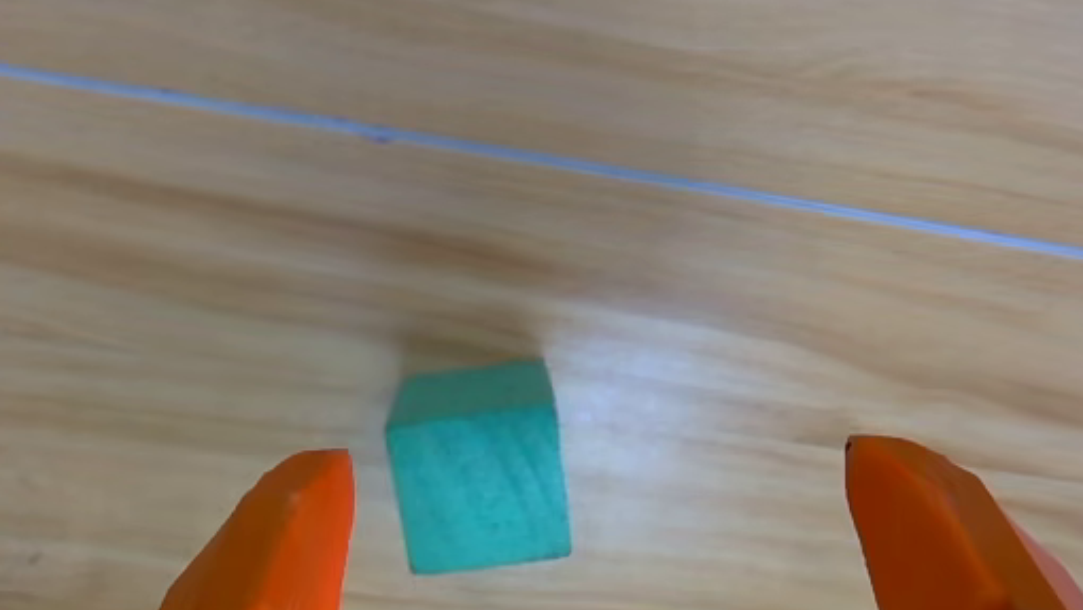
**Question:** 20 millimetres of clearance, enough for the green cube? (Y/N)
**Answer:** N.

